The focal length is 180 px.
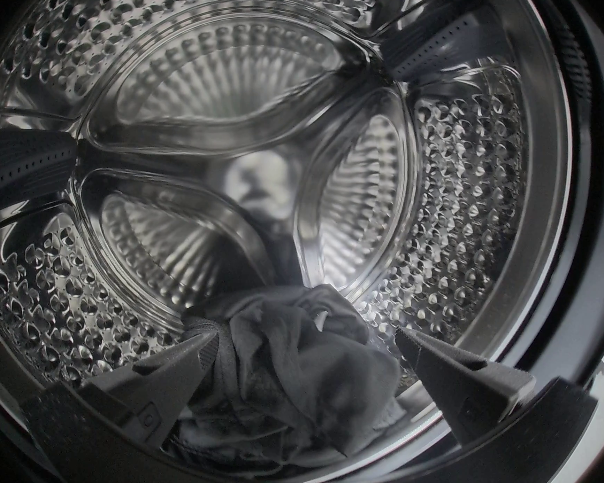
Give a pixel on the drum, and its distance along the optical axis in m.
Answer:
[459, 182], 0.171 m

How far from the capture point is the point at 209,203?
7.34 inches

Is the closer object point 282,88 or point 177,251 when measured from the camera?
point 282,88

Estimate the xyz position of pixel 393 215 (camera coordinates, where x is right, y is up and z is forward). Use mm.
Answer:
(159, 45, 291)

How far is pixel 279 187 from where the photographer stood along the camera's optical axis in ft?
0.643

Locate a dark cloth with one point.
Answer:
[299,385]

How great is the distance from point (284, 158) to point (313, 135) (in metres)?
0.044

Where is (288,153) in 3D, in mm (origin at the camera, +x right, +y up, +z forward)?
(-15, 97, 186)

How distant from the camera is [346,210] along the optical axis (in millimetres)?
258

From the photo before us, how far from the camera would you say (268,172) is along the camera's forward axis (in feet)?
0.616

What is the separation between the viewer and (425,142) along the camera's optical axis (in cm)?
20.4

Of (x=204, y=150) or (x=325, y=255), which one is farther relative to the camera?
(x=325, y=255)

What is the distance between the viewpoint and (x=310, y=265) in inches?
9.99

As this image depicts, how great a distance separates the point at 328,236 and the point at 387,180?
0.455 ft

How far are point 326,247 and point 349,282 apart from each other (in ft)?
0.328

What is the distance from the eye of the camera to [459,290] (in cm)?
16.5

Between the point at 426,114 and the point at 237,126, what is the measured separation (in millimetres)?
240

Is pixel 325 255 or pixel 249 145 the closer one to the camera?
pixel 249 145

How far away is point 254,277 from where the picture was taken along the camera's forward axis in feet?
0.784
